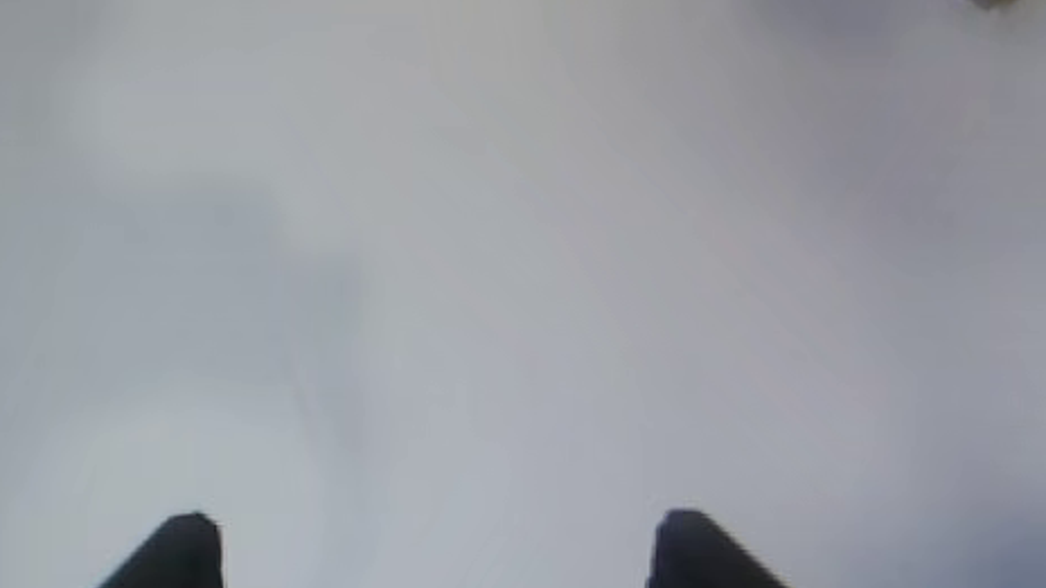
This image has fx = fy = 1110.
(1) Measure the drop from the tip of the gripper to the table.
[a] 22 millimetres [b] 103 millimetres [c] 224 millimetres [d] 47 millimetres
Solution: [c]
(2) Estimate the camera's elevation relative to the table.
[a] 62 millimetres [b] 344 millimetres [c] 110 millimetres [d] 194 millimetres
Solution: [b]
